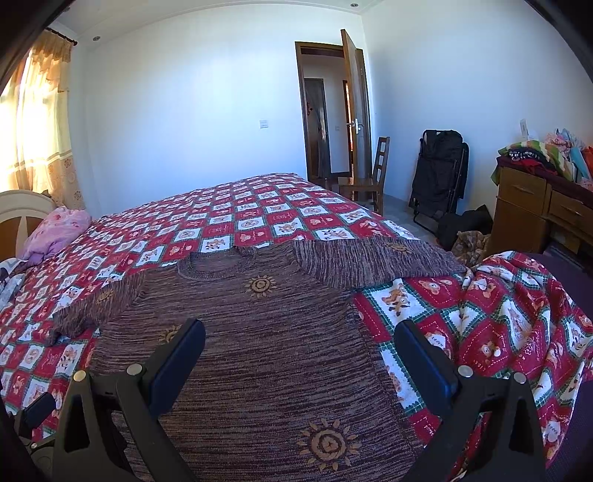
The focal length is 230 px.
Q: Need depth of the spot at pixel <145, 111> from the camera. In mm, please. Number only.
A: 1562
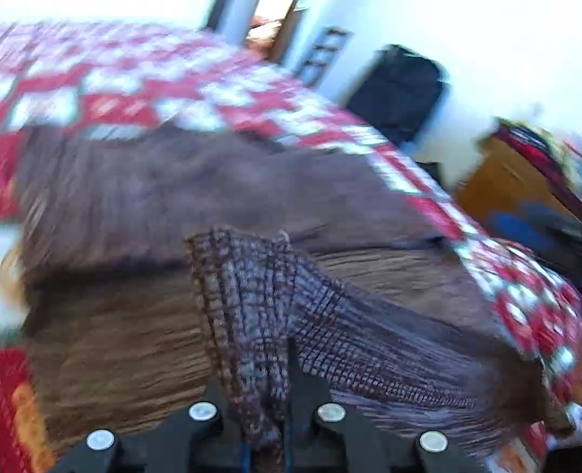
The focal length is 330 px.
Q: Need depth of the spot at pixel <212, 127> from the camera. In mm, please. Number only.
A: 393
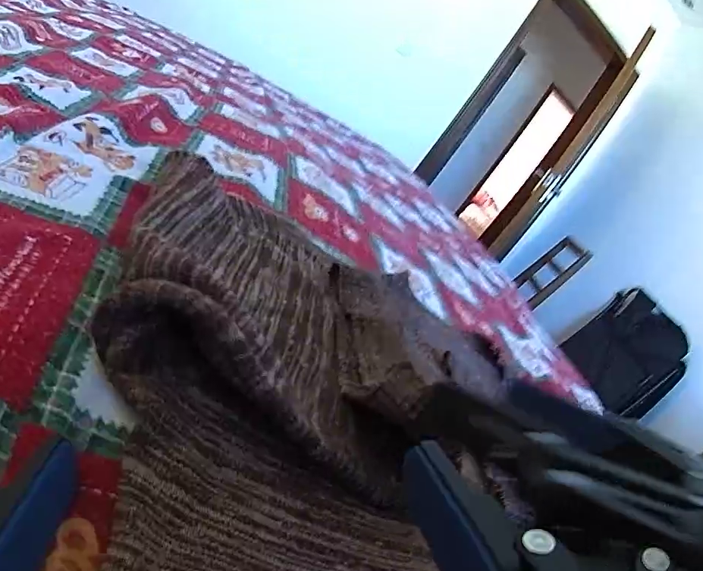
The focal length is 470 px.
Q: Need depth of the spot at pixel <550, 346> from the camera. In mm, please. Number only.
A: 671
